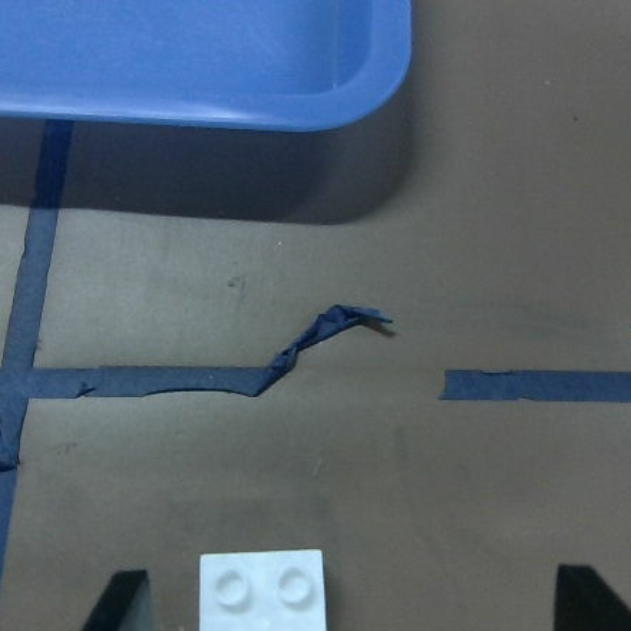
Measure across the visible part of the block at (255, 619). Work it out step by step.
Actual span ≈ 3.2 cm
Opposite edges: (200, 619), (324, 619)
Span in pixels = 324 - 200 = 124 px
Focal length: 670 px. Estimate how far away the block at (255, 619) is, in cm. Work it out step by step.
Distance = focal length * actual span / span in pixels = 670 * 3.2 / 124 = 17.3 cm
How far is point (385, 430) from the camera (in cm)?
20.7
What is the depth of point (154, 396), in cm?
21.0
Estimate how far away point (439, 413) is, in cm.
21.0
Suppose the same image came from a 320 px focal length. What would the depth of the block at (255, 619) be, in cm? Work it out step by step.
Distance = focal length * actual span / span in pixels = 320 * 3.2 / 124 = 8.3 cm
